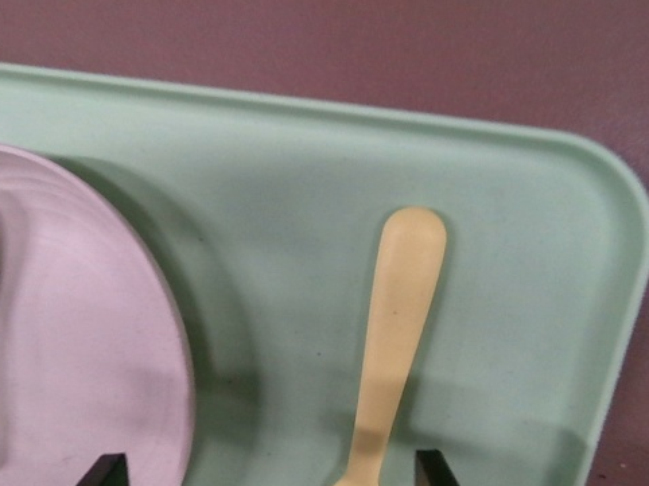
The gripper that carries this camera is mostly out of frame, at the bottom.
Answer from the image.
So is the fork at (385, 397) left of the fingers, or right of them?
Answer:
Right.
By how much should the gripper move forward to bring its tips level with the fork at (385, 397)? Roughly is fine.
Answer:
About 3 cm.
